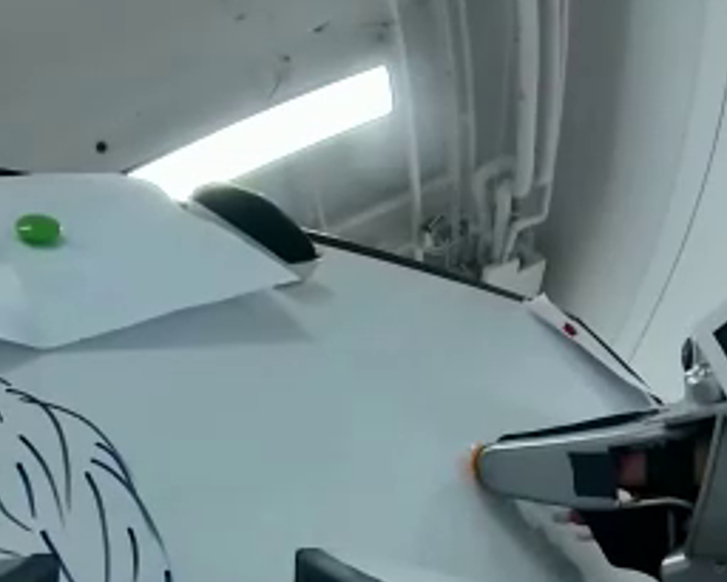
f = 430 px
> The spot at (66, 46) and the spot at (97, 154): which one is nearer to the camera?
The closer one is the spot at (66, 46).
> Estimate the real-world distance between the spot at (66, 46) and the spot at (194, 390). I need it in meters.
Roughly 2.25 m in a straight line.
> Which is closer: the spot at (194, 390), the spot at (447, 166)?
The spot at (194, 390), by the look of it.
> Which is closer to where the photo was taken from, the spot at (367, 220) or the spot at (455, 512)?
The spot at (455, 512), by the look of it.
> Let me know the depth of the spot at (569, 268). I need it in meters.
Estimated at 3.19 m.
